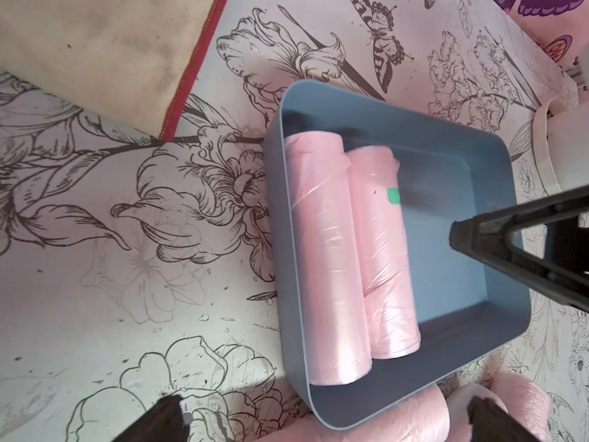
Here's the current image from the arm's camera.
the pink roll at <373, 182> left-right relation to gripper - Right.
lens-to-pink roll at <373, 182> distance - 185 mm.
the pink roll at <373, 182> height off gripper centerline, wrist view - Up 38 mm.
